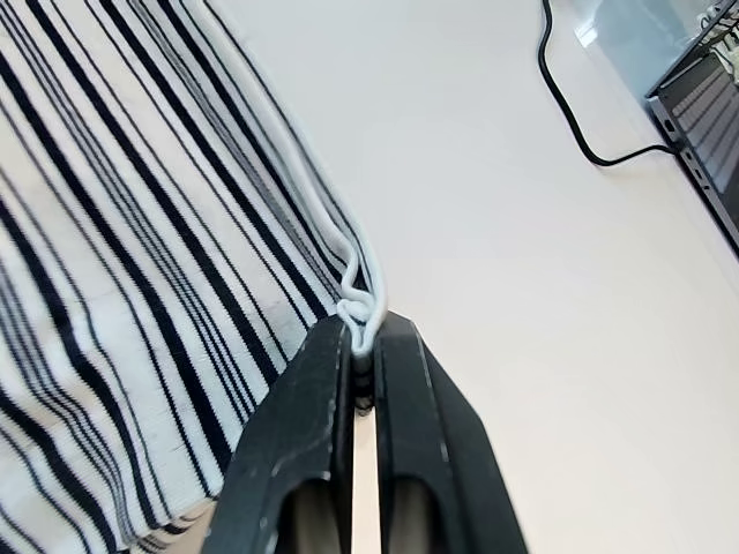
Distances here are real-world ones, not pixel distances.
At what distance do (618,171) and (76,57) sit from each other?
0.36 metres

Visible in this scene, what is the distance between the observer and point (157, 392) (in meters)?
0.09

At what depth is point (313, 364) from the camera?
2.73 inches

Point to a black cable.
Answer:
[569, 113]

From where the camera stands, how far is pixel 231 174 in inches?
4.67

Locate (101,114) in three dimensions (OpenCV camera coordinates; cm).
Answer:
(-8.5, -5.8, 11.1)

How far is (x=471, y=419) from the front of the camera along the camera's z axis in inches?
2.39

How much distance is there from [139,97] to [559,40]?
37.0cm

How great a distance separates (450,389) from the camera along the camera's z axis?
0.212ft

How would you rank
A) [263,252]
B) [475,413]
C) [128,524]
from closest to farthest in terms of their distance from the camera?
1. [475,413]
2. [128,524]
3. [263,252]

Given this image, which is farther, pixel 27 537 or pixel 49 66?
pixel 49 66

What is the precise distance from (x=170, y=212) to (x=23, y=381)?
0.06 metres

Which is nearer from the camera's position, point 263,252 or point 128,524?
point 128,524

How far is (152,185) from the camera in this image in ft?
0.36

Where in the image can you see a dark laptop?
(709, 99)

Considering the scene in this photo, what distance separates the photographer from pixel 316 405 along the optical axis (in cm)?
6.1

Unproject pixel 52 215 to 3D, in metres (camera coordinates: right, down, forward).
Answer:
(-0.087, -0.023, 0.097)

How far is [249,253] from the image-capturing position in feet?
0.36

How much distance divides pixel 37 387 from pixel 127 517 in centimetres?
3.9
